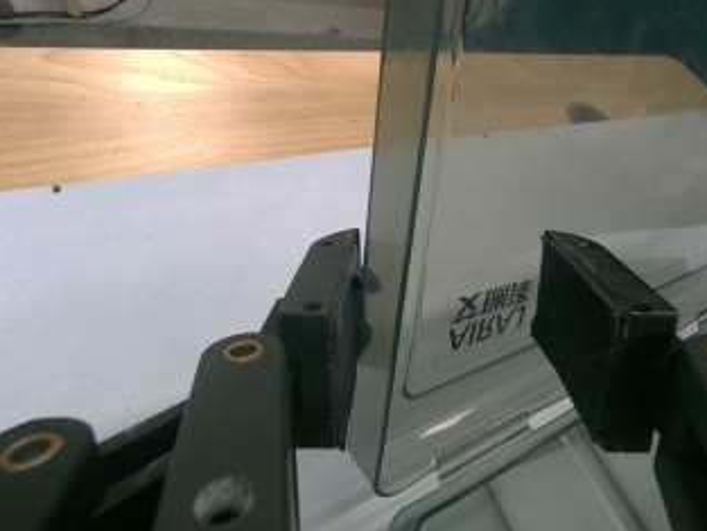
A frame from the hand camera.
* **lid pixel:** 601,163
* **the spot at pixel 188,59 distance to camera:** 26.1 cm.
